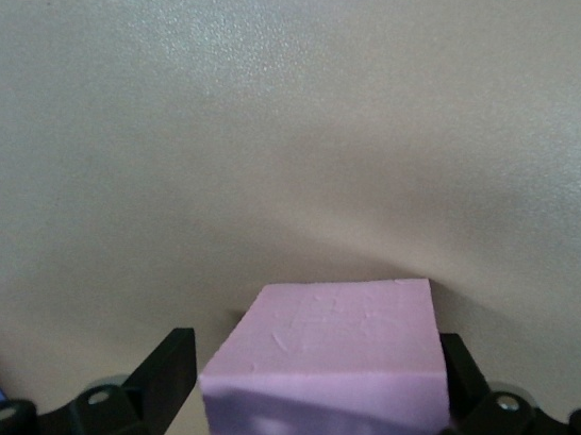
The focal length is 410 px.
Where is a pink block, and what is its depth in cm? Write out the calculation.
Position in the image: (329, 365)
Edge pixels: (204, 371), (444, 362)
Size in pixels = √((444 − 204)² + (371 − 362)²) = 240 px
True size ≈ 6.4 cm
Distance from the camera = focal length × true size / size in pixels = 410 × 6.4 / 240 = 10.9 cm
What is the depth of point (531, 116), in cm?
14.1
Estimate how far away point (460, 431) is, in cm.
8.9
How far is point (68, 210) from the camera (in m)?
0.169
